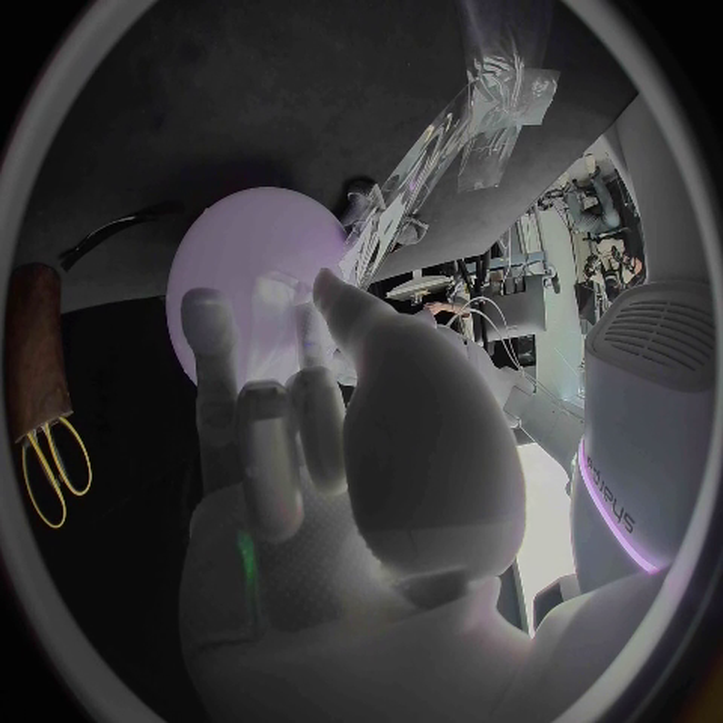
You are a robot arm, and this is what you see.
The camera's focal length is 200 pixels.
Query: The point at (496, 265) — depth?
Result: Roughly 109.7 centimetres.
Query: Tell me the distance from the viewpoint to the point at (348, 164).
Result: Roughly 15.2 centimetres.
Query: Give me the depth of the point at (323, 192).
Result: Roughly 18.1 centimetres.
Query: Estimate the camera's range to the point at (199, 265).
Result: Roughly 11.4 centimetres.
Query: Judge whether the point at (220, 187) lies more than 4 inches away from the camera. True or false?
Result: True.
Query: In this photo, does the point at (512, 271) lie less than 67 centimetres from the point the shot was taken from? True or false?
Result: False.
